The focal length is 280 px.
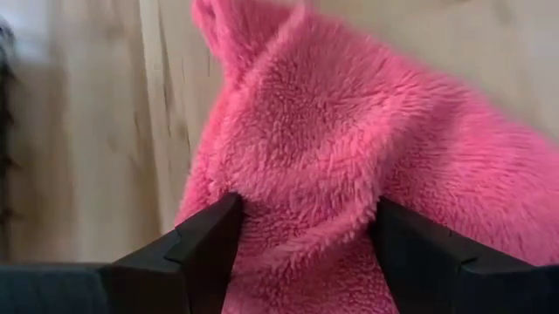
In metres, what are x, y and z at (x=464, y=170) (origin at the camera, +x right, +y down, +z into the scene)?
(0.072, 0.004, 0.111)

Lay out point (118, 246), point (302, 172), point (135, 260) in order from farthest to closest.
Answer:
point (118, 246) > point (302, 172) > point (135, 260)

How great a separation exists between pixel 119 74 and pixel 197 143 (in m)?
0.06

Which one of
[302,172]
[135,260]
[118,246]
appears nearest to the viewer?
[135,260]

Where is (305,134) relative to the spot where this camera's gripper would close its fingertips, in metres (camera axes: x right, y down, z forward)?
(-0.001, -0.029, 0.003)

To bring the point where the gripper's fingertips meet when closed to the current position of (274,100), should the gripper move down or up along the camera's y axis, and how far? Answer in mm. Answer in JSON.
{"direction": "up", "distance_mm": 42}

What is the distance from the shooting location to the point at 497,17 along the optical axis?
0.469 feet

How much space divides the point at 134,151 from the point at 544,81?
0.688ft

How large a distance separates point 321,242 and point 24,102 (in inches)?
7.10

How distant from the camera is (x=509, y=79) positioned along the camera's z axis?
138mm

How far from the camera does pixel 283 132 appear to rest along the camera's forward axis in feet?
0.37

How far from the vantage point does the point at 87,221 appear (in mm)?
147

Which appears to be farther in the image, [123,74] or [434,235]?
[123,74]

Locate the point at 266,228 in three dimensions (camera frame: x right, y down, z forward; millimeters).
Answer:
(-6, 26, 107)

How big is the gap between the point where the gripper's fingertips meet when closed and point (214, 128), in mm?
50

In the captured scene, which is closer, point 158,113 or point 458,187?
point 458,187

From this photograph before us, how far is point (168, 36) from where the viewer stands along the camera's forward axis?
15.7 centimetres

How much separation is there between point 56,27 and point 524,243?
255 millimetres

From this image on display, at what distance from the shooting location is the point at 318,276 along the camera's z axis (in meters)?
0.11

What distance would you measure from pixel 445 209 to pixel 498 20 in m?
0.11

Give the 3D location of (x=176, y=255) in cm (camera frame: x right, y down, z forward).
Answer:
(-2.3, 2.1, 6.1)

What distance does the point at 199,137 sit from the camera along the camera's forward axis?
5.83 inches

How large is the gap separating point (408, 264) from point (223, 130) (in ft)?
0.26

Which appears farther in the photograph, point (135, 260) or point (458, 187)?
point (458, 187)

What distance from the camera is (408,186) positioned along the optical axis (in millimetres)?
113

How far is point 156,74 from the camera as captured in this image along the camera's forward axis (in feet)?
0.51

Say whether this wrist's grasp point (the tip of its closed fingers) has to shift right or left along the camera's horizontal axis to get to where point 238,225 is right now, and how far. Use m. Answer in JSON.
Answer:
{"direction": "left", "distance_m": 0.025}
